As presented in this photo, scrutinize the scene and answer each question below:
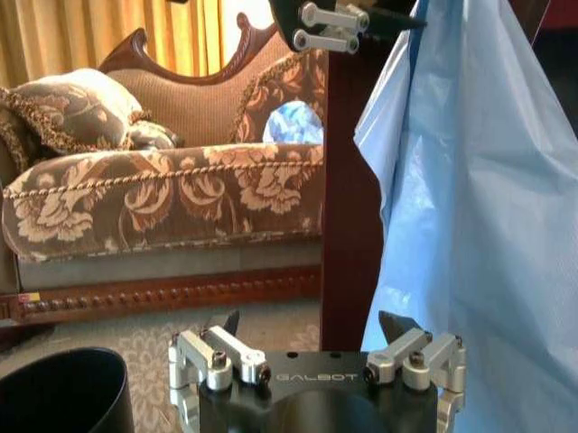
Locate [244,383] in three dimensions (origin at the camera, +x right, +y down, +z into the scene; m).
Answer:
(-0.021, 0.053, 0.128)

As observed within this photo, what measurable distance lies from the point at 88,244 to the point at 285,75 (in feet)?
3.499

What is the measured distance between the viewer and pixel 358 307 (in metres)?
0.672

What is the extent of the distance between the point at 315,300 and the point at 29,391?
85.9 cm

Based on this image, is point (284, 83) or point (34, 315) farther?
point (284, 83)

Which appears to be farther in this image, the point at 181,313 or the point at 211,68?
the point at 211,68

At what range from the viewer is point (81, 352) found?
52.5 cm

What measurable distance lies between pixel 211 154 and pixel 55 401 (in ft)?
1.907

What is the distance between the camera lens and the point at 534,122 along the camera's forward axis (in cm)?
16.0

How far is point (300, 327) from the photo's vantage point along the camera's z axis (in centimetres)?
103.8

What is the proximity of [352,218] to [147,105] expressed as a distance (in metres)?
1.404

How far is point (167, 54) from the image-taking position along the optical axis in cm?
227.0

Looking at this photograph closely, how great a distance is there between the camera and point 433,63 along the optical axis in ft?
0.767

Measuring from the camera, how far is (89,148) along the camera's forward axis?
956 millimetres

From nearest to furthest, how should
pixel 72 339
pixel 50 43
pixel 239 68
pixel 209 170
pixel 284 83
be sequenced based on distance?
pixel 209 170, pixel 72 339, pixel 284 83, pixel 239 68, pixel 50 43

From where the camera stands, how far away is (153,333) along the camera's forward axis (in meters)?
1.009

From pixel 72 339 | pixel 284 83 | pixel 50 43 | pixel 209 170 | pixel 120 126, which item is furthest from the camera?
pixel 50 43

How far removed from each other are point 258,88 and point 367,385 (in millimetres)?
1469

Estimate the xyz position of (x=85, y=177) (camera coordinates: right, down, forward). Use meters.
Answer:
(-0.585, -0.096, 0.825)

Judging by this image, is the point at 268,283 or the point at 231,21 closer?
the point at 268,283

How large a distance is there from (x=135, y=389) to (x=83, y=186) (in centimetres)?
45.0

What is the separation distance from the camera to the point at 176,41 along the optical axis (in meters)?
2.246

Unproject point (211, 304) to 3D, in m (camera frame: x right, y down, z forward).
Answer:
(-0.274, 0.211, 1.004)
